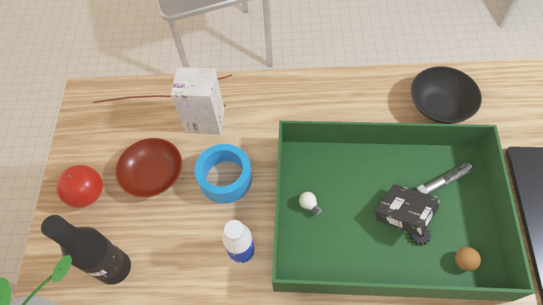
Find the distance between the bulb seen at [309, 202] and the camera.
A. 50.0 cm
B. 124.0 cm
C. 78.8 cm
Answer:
C
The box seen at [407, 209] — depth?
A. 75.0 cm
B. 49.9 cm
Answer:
A
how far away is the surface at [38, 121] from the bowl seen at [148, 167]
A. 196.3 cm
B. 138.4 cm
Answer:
B
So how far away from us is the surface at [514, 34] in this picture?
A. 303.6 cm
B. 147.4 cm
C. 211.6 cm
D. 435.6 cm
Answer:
C
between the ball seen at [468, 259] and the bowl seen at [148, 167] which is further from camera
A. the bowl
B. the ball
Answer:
A
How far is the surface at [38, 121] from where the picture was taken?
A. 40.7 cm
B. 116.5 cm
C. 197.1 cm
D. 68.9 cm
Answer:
C
